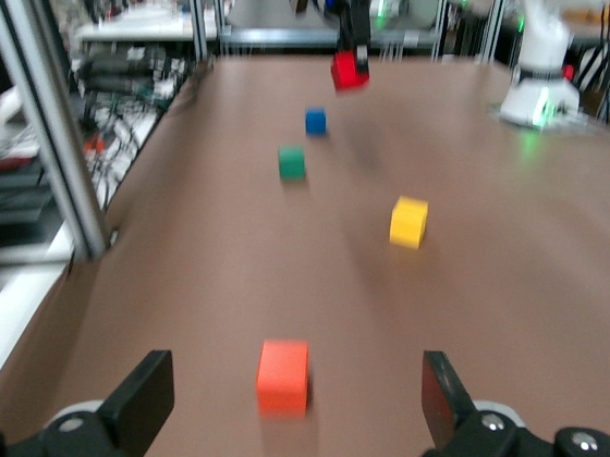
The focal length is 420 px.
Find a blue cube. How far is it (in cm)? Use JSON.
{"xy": [316, 121], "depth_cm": 103.4}
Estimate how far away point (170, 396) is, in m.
0.146
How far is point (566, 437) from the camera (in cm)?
9.7
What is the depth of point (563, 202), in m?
0.804
